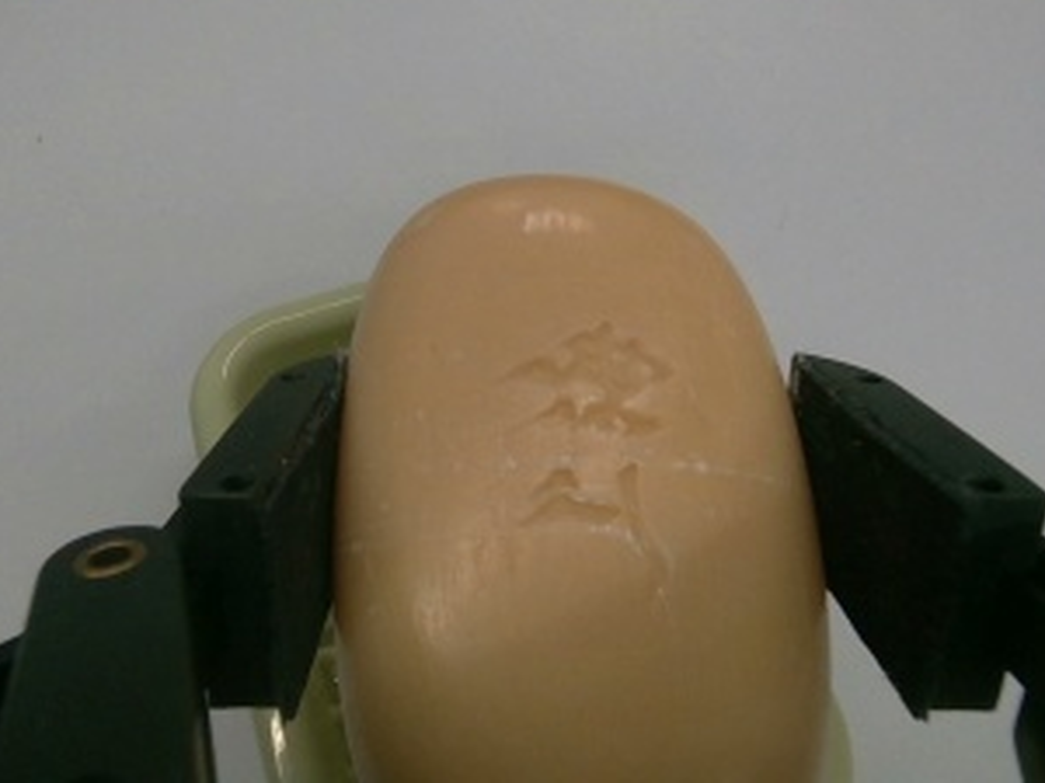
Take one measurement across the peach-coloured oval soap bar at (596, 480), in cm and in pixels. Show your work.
Real size ≈ 5.2 cm
Edge pixels: (339, 480), (802, 480)
Size in the image = 802 − 339 = 463 px
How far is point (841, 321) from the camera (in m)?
0.190
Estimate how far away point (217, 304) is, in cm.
18.8
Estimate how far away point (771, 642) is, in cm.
7.4
